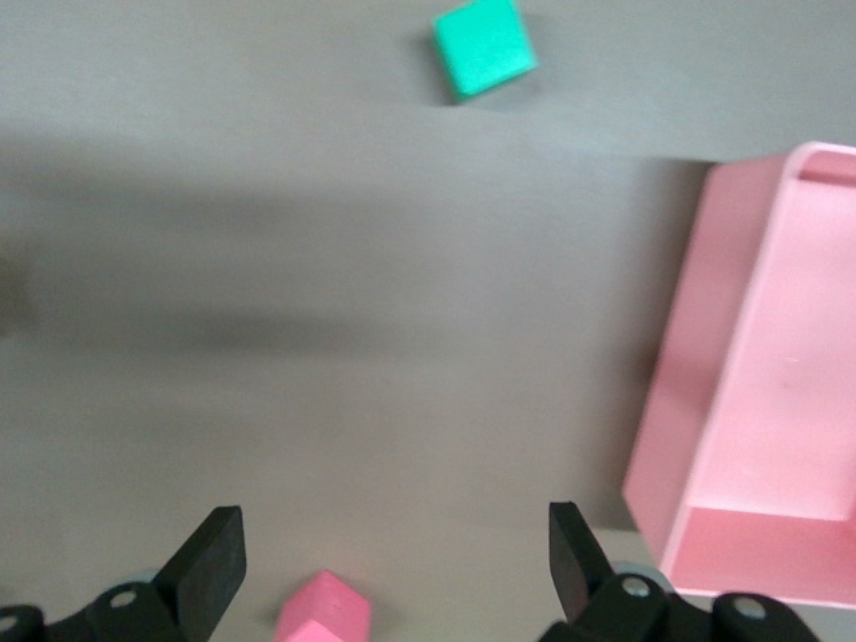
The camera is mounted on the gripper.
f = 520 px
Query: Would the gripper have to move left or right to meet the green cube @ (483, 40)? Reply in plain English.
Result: The lateral correction needed for the green cube @ (483, 40) is to the right.
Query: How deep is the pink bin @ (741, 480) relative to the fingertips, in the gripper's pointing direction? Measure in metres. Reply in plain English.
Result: Counting only the direction the gripper points, the pink bin @ (741, 480) is ahead of the jaw tips by 0.300 m.
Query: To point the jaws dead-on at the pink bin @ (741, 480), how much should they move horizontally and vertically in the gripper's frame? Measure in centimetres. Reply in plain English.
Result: The sideways and vertical offset from the gripper's axis to the pink bin @ (741, 480) is 30.3 cm to the right and 12.3 cm down.
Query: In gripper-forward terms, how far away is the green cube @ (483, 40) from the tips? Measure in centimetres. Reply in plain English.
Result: Projected onto the approach axis, the distance from the fingertips to the green cube @ (483, 40) comes to 18.0 cm.
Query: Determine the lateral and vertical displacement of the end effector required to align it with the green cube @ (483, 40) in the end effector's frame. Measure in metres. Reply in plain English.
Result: The sideways and vertical offset from the gripper's axis to the green cube @ (483, 40) is 0.045 m to the right and 0.215 m up.
